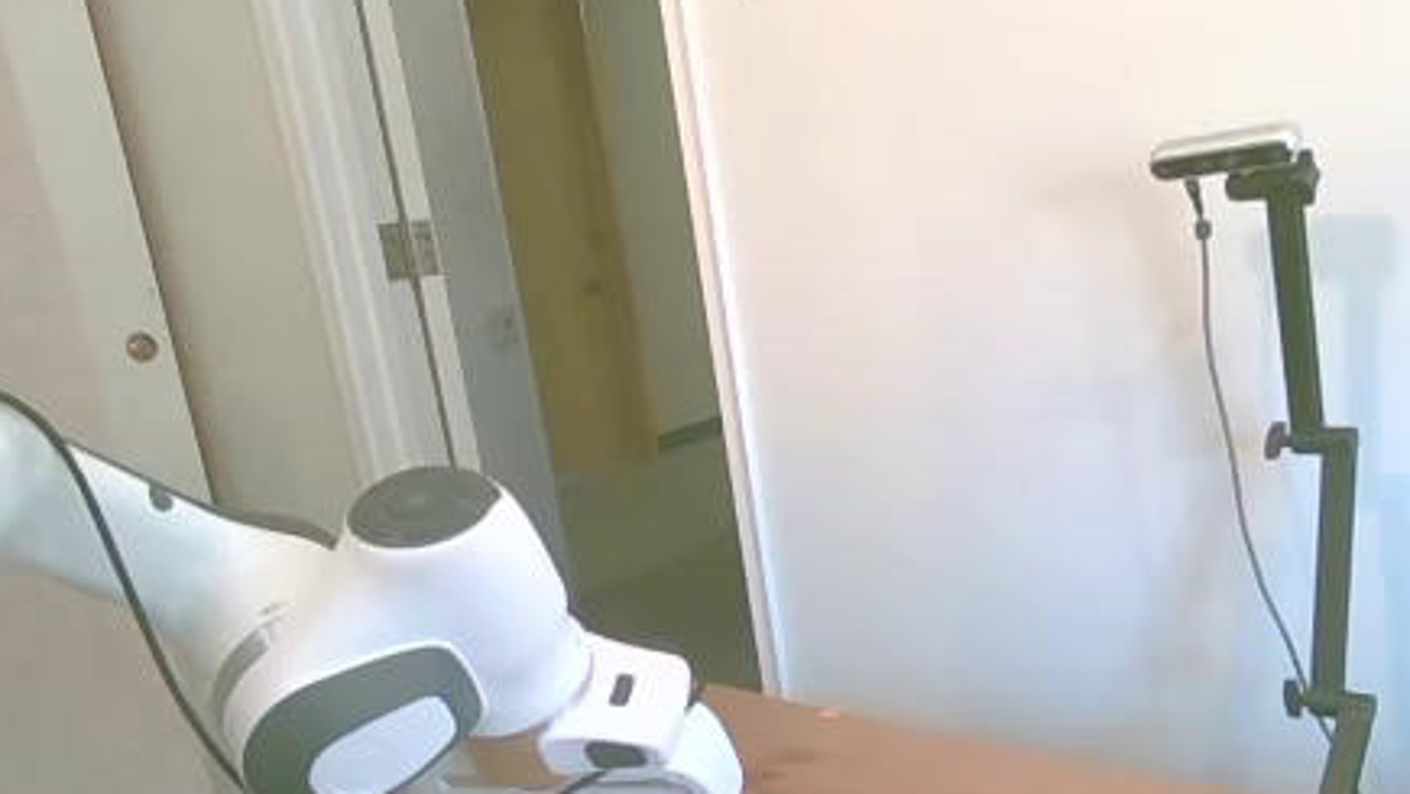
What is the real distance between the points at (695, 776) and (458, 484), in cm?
20.7
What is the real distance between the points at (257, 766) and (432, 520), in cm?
13.6
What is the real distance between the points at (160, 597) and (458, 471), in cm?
16.3
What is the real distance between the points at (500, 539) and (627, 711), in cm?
13.0
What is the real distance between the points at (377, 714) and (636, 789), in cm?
18.5
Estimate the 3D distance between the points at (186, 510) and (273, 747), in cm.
13.8
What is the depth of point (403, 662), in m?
0.59
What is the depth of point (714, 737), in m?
0.72
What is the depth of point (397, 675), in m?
0.59
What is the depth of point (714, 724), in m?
0.73
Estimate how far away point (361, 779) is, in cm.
60.1
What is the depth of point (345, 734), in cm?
57.9
